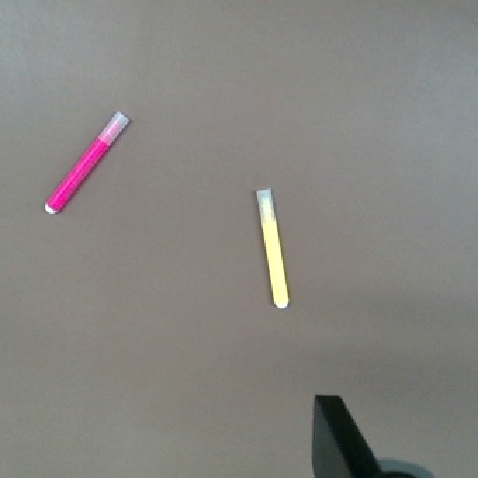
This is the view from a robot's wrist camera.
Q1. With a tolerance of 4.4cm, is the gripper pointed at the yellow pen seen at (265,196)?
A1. No.

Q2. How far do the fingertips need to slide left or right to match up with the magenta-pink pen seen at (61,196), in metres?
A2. 0.129m left.

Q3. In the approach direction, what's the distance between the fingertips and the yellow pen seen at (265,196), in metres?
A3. About 0.429m.

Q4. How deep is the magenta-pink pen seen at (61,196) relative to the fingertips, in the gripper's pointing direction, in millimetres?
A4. About 428mm.

